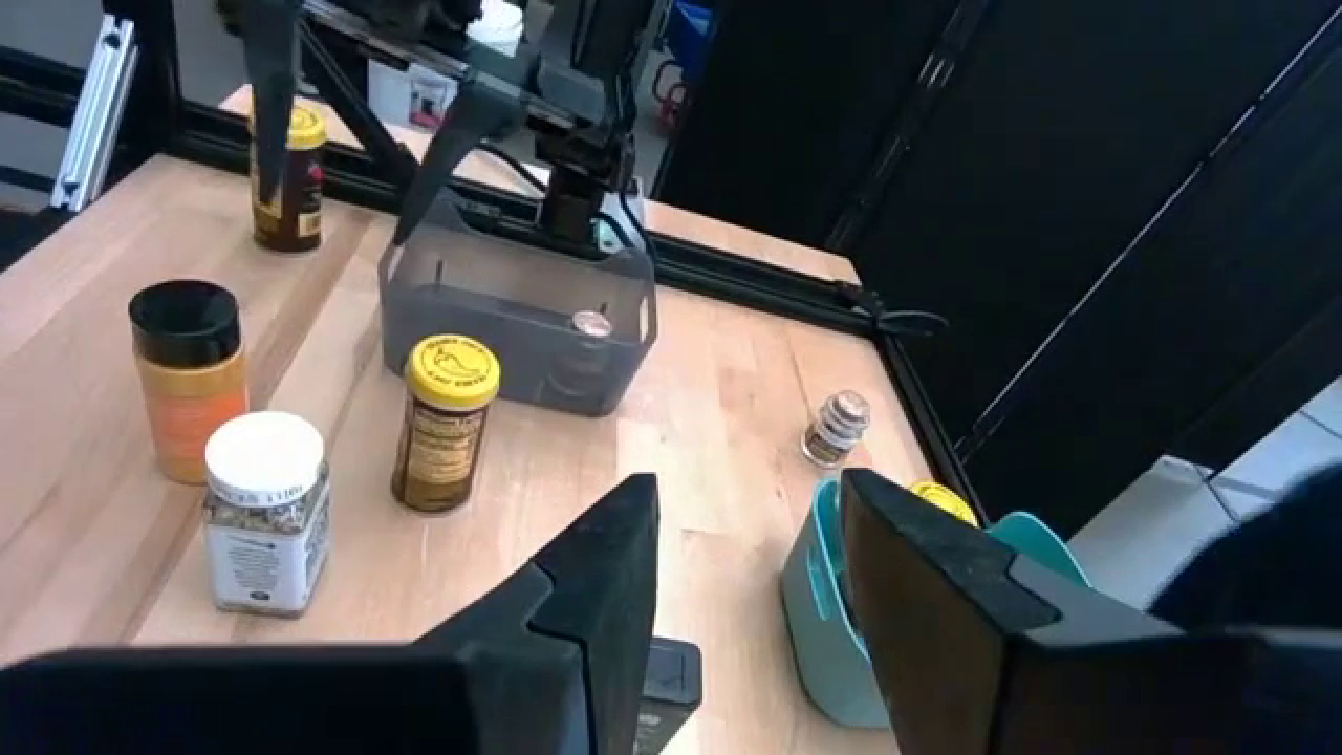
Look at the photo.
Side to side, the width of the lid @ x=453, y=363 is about 0.047 metres.
